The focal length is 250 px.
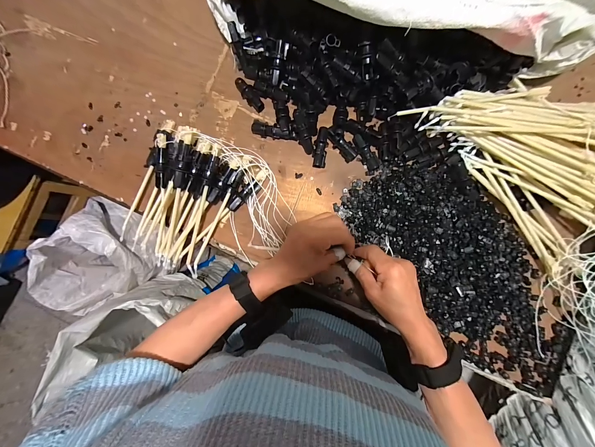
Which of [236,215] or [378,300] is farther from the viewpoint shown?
[236,215]

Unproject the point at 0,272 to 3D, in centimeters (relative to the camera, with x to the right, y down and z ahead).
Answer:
(-128.5, 21.1, 108.5)

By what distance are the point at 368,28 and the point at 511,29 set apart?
6.63 inches

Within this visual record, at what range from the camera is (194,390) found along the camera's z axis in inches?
8.94

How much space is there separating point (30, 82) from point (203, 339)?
61.1cm

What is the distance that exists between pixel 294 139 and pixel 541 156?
14.31 inches

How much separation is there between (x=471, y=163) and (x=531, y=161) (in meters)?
0.07

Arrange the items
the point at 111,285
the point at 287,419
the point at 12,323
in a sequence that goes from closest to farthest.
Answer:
1. the point at 287,419
2. the point at 111,285
3. the point at 12,323

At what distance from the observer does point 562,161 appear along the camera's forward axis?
13.63 inches

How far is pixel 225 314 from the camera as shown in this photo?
309 millimetres

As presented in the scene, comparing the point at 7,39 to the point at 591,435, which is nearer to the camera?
the point at 591,435

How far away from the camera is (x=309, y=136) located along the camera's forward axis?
1.378ft

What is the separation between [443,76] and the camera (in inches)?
14.48

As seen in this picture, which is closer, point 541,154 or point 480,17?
point 480,17

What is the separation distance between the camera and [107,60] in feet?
1.59

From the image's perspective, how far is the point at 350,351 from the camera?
0.36 metres

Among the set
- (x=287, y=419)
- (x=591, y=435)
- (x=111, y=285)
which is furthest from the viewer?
(x=111, y=285)

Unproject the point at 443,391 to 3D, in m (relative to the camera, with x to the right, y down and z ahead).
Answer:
(0.168, 0.193, 0.289)

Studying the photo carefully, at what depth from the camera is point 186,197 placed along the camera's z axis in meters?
0.41

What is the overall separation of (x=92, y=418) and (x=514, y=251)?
551 mm

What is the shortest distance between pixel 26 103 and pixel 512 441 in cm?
109.3

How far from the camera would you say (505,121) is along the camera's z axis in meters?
0.36

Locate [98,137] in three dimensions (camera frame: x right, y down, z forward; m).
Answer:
(-0.378, -0.162, 0.476)
